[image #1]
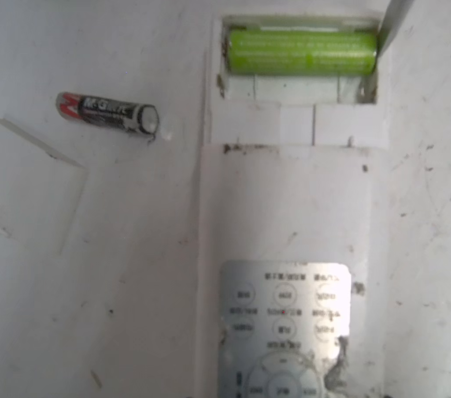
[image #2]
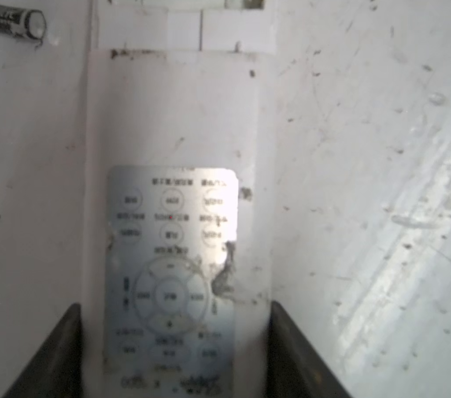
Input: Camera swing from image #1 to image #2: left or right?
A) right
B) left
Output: A)
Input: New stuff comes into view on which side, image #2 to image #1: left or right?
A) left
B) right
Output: A)
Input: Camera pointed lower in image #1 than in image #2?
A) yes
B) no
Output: B)
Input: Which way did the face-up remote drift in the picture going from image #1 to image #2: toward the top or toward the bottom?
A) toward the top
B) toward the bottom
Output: A)
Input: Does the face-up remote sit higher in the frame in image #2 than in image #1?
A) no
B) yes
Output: B)
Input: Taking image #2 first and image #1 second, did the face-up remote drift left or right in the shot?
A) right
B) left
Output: A)
